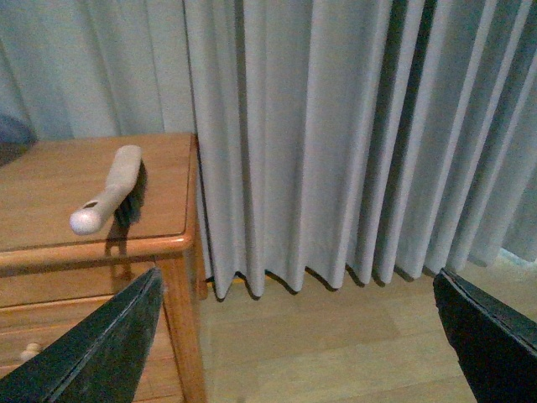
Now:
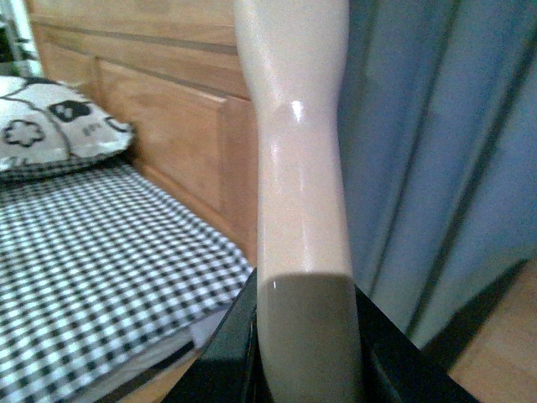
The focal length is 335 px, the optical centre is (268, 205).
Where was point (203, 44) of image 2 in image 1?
out of view
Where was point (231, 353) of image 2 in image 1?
on the gripper
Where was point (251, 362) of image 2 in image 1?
on the gripper
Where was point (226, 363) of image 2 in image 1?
on the gripper
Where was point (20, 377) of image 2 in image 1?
out of view
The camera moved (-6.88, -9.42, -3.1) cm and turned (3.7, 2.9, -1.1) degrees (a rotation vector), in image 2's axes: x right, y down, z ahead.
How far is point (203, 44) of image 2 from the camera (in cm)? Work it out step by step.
Match in image 1: out of view, so can't triangulate
Depth: about 54.6 cm
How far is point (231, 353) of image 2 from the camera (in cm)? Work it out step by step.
Match in image 1: it moves with the camera, so can't triangulate
Depth: about 6.5 cm
